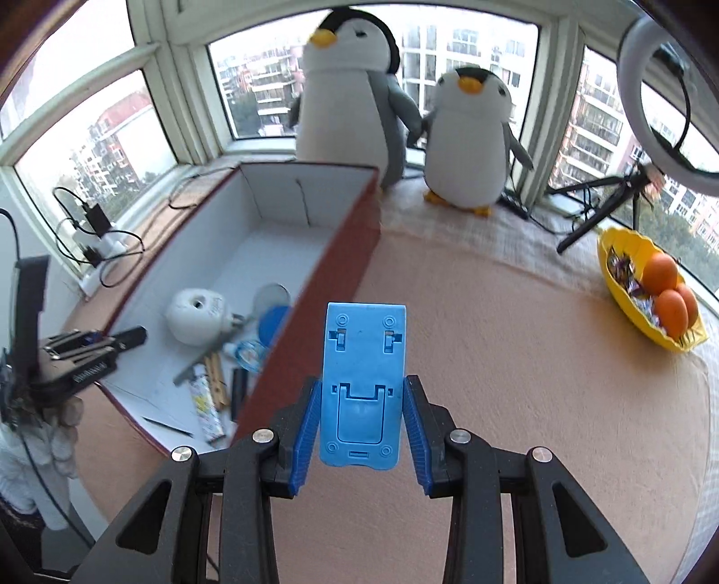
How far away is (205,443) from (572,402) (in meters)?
0.37

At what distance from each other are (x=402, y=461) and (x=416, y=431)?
152mm

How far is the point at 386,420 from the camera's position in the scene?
0.349ft

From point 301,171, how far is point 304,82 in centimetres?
16.4

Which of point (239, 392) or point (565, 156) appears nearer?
point (239, 392)

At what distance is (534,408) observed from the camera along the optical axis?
0.22 meters

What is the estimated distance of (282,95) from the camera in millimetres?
431

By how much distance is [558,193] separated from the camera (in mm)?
350

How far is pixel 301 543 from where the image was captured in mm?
172

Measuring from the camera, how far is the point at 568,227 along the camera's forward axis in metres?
0.35

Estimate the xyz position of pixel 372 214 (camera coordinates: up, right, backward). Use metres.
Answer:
(0.103, 0.012, -0.279)

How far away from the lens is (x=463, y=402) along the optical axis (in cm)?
23.3

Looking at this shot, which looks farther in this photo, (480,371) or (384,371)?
(480,371)

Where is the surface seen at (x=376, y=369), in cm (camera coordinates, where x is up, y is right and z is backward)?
(-2.3, 0.6, -11.1)

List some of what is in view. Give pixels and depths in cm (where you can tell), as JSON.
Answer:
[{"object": "tripod", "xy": [610, 208]}, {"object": "blue phone stand", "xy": [364, 382], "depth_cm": 11.0}]

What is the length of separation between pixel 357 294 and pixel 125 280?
40.7 cm

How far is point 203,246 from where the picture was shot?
0.947ft

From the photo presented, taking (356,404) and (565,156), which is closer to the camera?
(356,404)
